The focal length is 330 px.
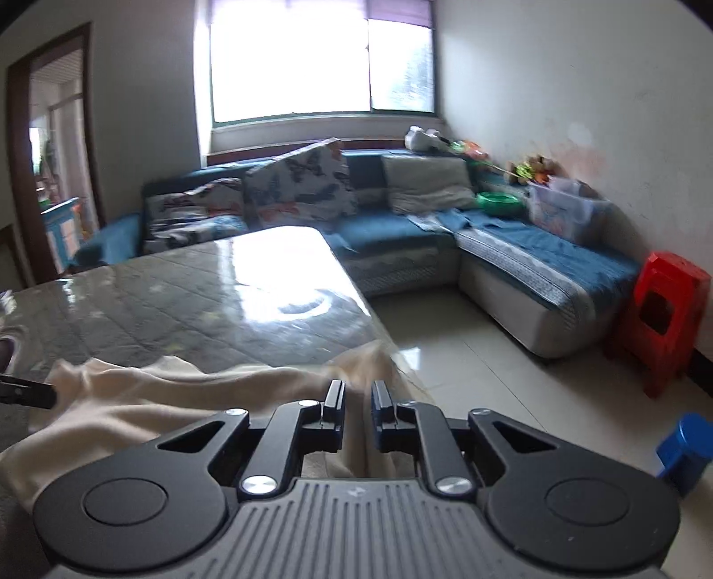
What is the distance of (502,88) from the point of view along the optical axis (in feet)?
5.974

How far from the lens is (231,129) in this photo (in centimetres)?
221.5

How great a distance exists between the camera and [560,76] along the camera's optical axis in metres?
1.304

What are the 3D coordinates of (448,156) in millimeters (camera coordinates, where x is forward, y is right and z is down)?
(2076, 646, -1082)

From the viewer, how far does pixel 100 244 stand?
1145 millimetres

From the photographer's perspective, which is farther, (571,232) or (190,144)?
(190,144)

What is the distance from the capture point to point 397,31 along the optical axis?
2.199 meters

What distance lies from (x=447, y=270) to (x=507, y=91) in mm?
1473

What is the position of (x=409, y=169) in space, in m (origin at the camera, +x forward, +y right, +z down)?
(1.971, 0.340, -0.902)

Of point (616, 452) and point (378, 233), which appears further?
point (378, 233)

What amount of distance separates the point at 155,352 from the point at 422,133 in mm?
2277

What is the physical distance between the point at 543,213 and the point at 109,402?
1908 mm

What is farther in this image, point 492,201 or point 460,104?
point 460,104

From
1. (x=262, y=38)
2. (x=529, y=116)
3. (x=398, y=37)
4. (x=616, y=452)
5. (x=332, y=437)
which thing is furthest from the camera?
(x=398, y=37)

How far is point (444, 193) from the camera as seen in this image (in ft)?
6.431

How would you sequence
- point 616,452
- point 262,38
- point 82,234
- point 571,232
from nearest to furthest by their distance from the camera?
point 616,452
point 571,232
point 262,38
point 82,234

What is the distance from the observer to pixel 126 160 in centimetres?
159.8

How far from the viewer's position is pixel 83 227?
2877 millimetres

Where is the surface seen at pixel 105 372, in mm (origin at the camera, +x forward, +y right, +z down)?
(212, -207, 51)

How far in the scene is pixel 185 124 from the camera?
164.1 centimetres

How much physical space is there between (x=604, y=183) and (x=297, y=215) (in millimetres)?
1753

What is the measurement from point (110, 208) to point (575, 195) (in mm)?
2794

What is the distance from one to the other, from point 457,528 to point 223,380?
0.168m
